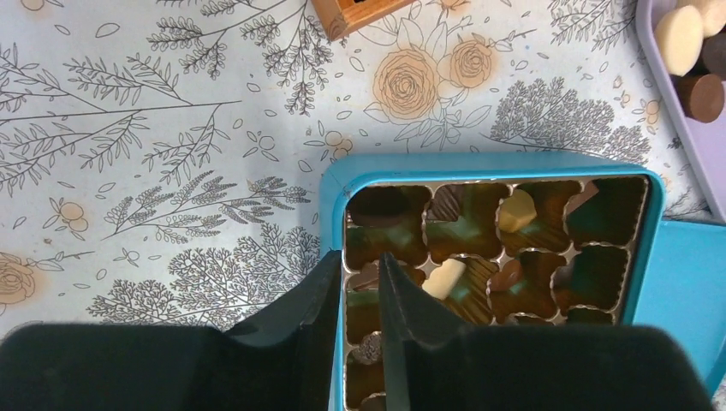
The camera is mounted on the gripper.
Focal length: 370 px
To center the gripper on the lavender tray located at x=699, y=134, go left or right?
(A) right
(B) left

A

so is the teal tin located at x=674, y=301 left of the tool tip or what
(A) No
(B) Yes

A

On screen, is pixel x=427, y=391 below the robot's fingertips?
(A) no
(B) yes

B

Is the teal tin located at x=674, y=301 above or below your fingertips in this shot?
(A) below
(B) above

A

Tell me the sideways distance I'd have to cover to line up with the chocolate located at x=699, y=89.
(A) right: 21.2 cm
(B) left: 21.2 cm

A

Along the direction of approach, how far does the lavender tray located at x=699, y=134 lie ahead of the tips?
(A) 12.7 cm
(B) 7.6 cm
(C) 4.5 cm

A

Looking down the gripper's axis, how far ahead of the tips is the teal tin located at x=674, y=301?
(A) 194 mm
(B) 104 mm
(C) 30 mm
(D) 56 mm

D

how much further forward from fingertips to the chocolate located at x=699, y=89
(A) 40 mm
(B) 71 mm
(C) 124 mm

C

